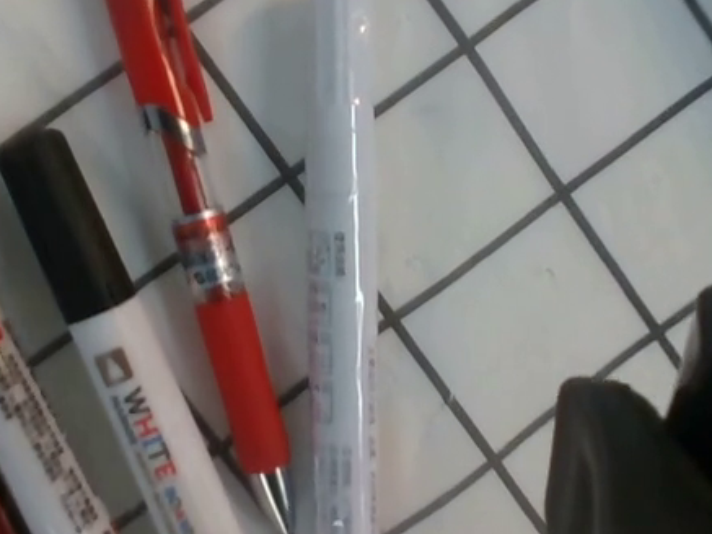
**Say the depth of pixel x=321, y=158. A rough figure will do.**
20 cm

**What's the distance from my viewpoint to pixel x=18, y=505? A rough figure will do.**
20 cm

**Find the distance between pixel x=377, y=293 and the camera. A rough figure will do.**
22 cm

